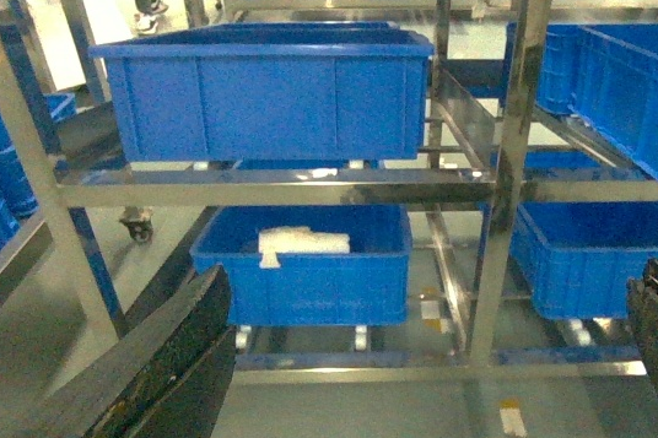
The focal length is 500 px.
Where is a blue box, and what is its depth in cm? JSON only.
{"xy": [253, 92], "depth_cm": 69.6}
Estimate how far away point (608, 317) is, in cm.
103.6
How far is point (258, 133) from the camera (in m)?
0.721
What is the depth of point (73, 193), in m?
0.702
